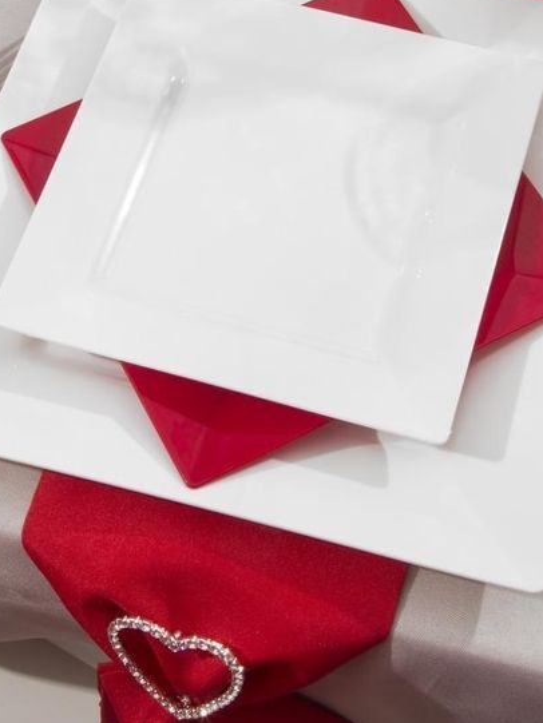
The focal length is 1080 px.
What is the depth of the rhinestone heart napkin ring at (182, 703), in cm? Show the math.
Edge pixels: (124, 615), (224, 709)
Physical size ≈ 6.8 cm
Size in the image = √((224 − 124)² + (709 − 615)²) = 137 px
Distance = focal length × physical size ÷ size in the image = 1080 × 6.8 ÷ 137 = 53.6 cm
